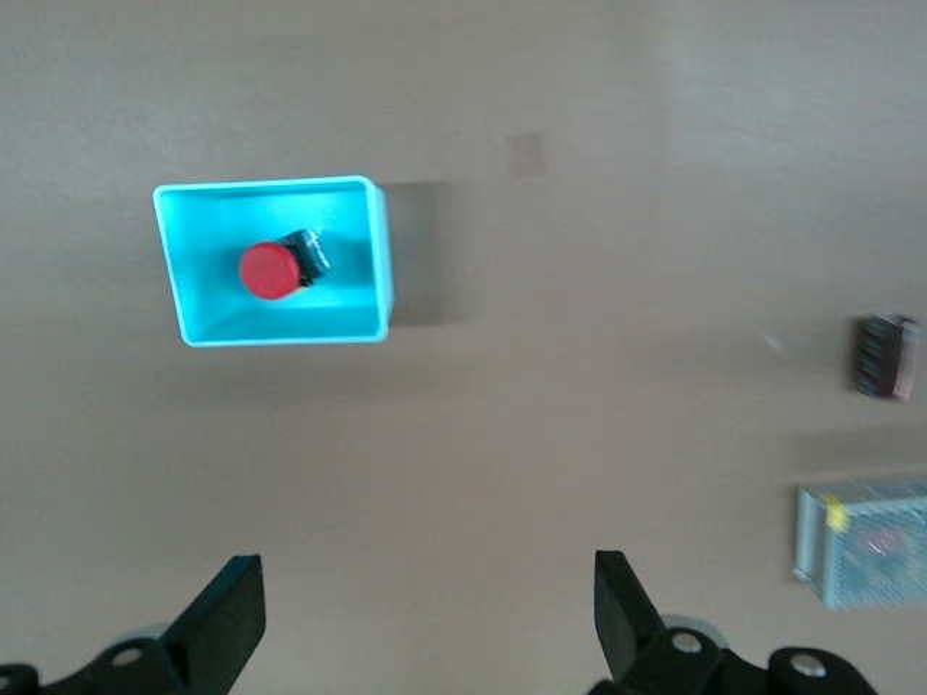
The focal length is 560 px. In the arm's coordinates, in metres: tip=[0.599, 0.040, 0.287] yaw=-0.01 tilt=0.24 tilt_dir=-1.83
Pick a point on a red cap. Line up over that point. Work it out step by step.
Red cap: at (268, 268)
Where the gripper would land: (476, 313)
Error right in the image ~ -0.133 m
Error up in the image ~ 0.051 m
Image right, in the arm's axes = (cos(yaw), sin(yaw)) = (cos(-0.01), sin(-0.01)) = (1.000, -0.010)
Image up, in the arm's axes = (-sin(yaw), cos(yaw)) = (0.010, 1.000)
Move = error right * image right + error up * image up = -0.133 * (1.000, -0.010) + 0.051 * (0.010, 1.000) = (-0.132, 0.052) m
Goal = tip + move = (0.599, 0.040) + (-0.132, 0.052) = (0.467, 0.092) m
Length of the move = sqrt((-0.132)**2 + 0.052**2) = 0.142 m
Lined up before the move (within 0.02 m)? 0.142 >= 0.02, so no
